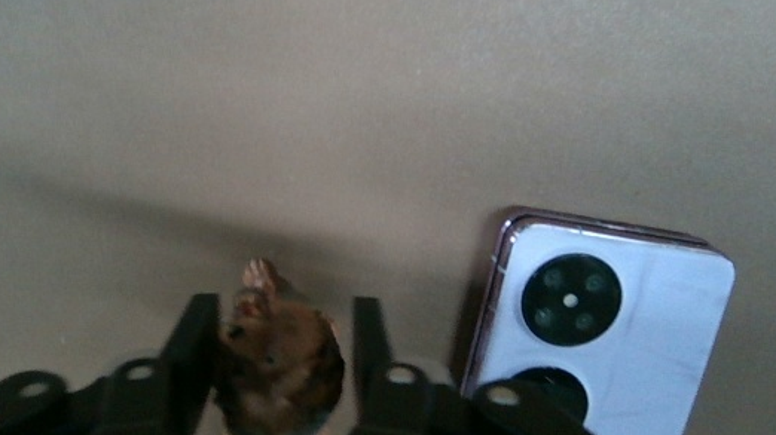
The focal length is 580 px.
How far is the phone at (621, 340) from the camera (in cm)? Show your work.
Actual size ≈ 7.5 cm
Endpoints: (485, 295), (703, 368)
Size in the image = √((703 − 485)² + (368 − 295)²) = 230 px
Depth = focal length × actual size / size in the image = 580 × 7.5 / 230 = 18.9 cm
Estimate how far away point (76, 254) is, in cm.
19.4
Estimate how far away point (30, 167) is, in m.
0.188
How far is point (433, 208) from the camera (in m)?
0.190
